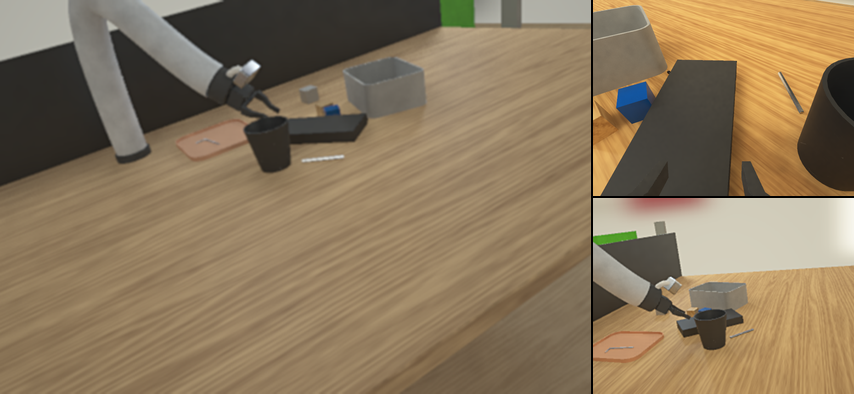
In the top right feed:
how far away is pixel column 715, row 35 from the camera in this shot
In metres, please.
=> about 0.350 metres
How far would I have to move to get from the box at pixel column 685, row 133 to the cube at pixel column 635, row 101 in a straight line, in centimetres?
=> about 7.5 centimetres
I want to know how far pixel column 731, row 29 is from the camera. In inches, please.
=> about 14.7 inches
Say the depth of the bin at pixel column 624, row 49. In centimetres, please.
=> about 20.3 centimetres
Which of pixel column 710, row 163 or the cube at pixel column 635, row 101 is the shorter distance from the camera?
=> pixel column 710, row 163
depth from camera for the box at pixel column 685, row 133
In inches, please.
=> about 5.7 inches
